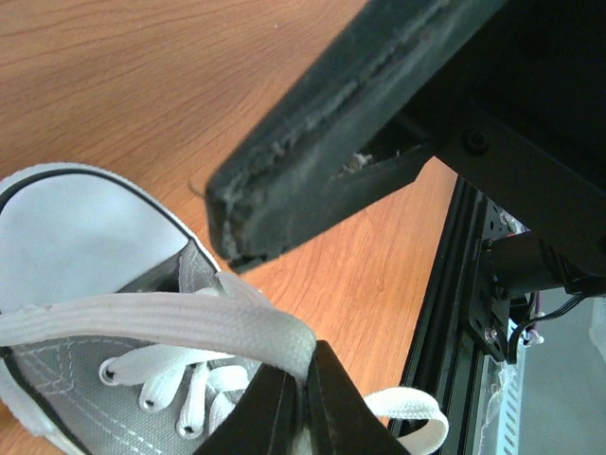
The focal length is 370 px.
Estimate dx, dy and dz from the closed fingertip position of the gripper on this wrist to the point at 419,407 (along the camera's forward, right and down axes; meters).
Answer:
(0.028, 0.040, 0.025)

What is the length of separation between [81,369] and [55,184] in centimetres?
6.4

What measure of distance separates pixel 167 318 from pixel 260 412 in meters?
0.038

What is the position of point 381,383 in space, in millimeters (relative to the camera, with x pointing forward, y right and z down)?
(260, 58, 108)

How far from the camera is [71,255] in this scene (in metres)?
0.124

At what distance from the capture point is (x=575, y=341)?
528mm

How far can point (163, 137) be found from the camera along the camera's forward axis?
0.686 feet

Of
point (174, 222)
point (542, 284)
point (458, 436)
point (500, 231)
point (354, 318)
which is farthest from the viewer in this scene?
point (500, 231)

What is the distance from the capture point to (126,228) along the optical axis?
140 millimetres

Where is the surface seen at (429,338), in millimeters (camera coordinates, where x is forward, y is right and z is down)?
(315, 111, 93)

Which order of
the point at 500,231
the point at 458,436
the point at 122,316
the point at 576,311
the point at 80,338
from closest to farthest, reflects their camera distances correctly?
the point at 122,316 < the point at 80,338 < the point at 458,436 < the point at 500,231 < the point at 576,311

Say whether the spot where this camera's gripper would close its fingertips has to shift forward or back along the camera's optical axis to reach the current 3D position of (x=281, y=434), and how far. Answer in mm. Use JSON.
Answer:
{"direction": "back", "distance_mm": 35}

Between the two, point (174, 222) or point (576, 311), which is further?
point (576, 311)

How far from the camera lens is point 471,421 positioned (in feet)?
1.014

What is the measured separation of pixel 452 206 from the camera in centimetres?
41.8

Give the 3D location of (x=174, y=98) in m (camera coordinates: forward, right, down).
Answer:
(0.223, -0.075, -0.079)

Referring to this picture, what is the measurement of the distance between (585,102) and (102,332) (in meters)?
0.126

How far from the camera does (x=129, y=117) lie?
200 millimetres

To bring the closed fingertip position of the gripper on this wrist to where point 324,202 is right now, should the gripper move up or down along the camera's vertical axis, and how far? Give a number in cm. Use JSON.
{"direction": "up", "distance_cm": 3.8}

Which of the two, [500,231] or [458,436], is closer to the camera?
[458,436]

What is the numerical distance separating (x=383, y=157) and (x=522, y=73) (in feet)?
0.130

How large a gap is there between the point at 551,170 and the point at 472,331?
0.303 meters

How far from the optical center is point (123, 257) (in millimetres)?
134

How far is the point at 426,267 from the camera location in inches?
13.55

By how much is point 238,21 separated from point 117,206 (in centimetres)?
20.7

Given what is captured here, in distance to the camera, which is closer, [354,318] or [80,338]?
[80,338]

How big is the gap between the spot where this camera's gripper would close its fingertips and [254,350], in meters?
0.023
